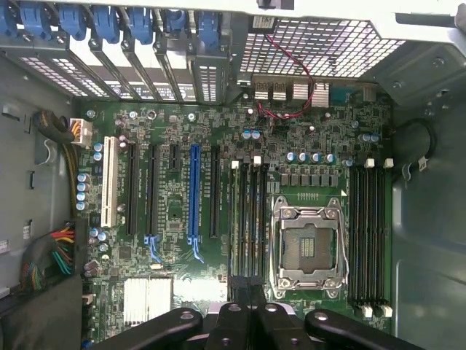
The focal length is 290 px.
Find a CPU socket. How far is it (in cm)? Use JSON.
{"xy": [306, 242], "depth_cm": 29.4}
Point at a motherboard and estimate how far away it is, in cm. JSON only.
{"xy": [199, 195], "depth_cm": 29.2}
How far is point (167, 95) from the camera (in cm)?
27.4
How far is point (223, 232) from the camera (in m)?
0.292
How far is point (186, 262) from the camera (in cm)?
28.8
